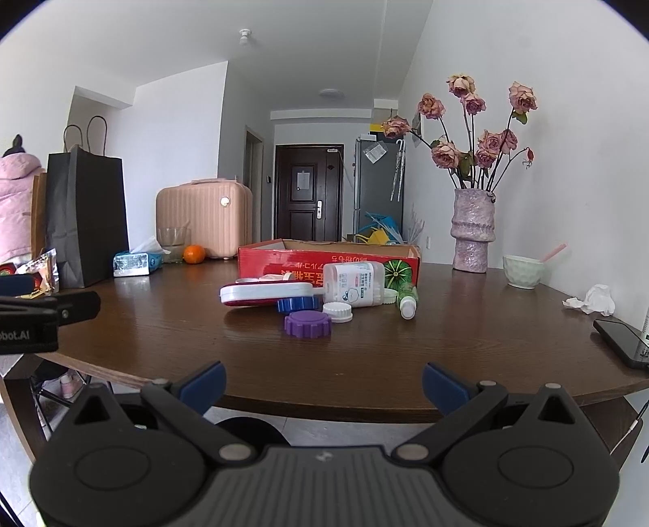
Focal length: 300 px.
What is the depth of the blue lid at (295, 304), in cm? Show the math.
Actual size ≈ 5.3 cm
Edge pixels: (277, 308), (318, 301)
Size in the image = √((318 - 277)² + (308 - 301)²) = 42 px
Depth = focal length × actual size / size in the image = 300 × 5.3 / 42 = 37.9 cm
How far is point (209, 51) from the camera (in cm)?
219.6
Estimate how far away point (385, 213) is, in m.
3.28
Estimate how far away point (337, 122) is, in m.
4.53
